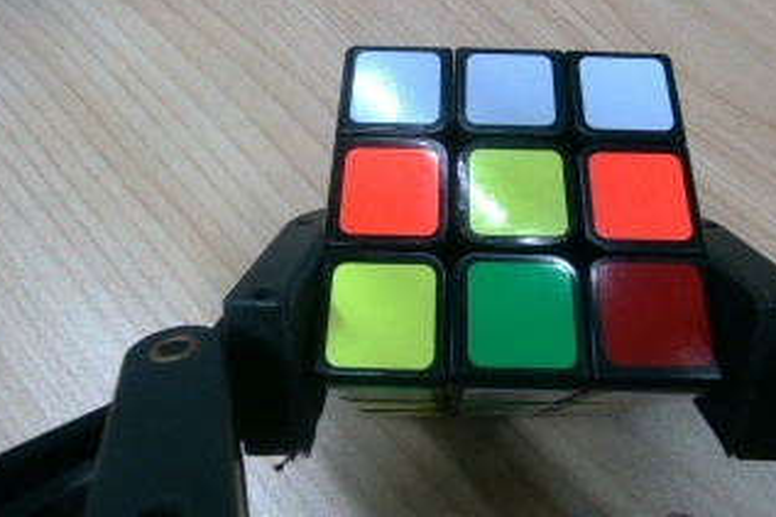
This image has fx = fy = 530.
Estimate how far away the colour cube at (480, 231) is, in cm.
7.6
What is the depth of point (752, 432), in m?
0.070
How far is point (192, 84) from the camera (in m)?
0.156
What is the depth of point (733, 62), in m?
0.161
